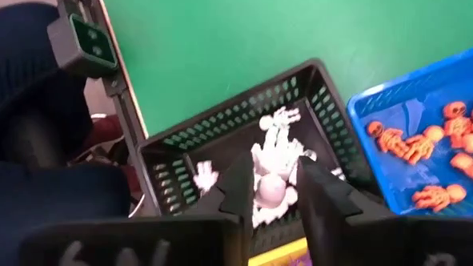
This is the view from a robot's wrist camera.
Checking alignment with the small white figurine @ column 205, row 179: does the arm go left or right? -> left
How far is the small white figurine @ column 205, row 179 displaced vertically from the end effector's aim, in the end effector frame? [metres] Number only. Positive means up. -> -0.071
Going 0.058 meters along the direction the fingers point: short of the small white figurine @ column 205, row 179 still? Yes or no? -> yes
